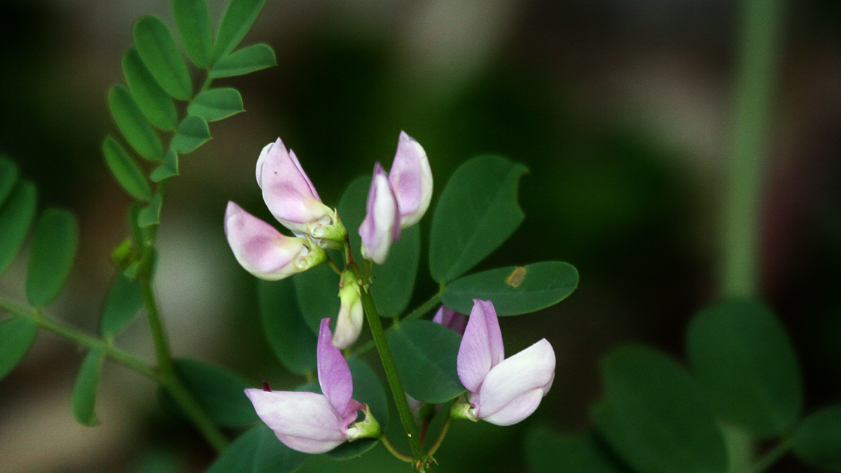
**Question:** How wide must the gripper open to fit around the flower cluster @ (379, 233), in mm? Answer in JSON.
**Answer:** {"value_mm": 36}

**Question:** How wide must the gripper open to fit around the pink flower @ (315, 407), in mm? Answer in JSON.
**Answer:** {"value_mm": 10}

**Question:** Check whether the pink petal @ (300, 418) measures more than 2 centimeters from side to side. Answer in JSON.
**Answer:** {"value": false}

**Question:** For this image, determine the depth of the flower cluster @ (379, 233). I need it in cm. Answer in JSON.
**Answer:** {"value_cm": 13.9}

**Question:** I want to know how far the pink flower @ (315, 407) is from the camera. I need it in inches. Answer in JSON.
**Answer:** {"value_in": 5.8}

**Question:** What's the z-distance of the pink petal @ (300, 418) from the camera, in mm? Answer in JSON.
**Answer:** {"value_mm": 148}

